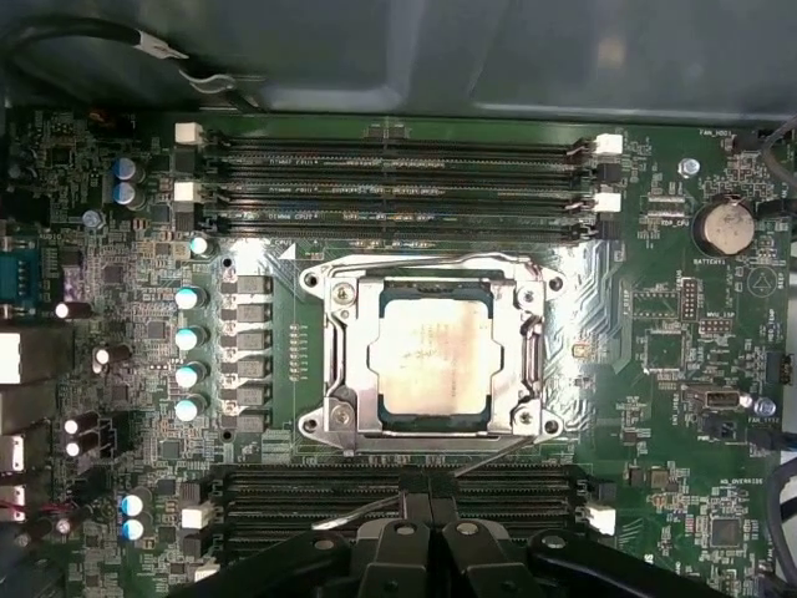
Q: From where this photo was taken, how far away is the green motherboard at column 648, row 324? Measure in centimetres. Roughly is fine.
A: That's 20 cm.
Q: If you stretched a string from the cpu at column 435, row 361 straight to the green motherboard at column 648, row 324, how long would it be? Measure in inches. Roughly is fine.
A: Approximately 3 in.
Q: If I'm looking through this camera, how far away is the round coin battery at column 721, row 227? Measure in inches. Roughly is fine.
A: Approximately 7 in.
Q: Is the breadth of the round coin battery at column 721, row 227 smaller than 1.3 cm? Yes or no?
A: no
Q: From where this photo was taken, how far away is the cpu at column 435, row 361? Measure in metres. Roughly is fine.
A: Its depth is about 0.18 m.
